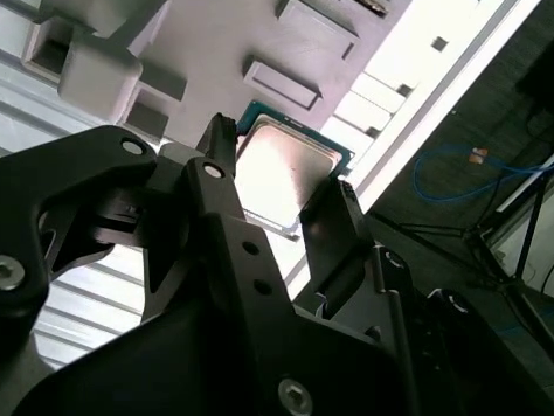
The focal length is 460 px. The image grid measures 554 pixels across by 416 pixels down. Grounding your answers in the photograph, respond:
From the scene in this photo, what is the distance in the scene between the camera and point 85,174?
89 millimetres

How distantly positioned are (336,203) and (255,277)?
7.0 cm

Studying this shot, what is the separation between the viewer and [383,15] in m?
0.295

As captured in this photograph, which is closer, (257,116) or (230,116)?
(257,116)

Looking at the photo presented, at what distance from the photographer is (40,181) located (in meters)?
0.081

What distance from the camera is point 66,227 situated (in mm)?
90

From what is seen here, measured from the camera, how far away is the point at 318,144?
5.69 inches

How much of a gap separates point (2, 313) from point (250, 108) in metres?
0.096

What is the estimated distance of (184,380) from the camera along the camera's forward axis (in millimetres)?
65

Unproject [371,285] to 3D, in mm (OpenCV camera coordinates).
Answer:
(22, 19, 113)

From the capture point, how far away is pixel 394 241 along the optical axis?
1.499 metres

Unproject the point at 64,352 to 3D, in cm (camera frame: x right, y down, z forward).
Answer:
(-23.7, 16.2, 50.0)

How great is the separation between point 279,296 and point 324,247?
6.4 centimetres

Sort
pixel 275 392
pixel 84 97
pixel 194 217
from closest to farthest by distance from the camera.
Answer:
pixel 275 392, pixel 194 217, pixel 84 97

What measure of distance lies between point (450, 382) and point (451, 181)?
4.671 feet

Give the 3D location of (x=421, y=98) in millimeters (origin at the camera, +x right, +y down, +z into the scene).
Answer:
(110, -84, 362)

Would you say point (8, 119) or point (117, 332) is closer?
point (8, 119)

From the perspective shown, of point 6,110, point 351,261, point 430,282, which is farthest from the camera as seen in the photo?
point 430,282

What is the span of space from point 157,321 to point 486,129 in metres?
1.407

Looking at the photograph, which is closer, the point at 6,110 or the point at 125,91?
the point at 125,91

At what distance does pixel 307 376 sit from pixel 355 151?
33.0 cm

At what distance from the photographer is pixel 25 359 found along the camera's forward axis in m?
0.063

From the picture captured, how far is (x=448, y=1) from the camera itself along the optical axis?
12.70 inches
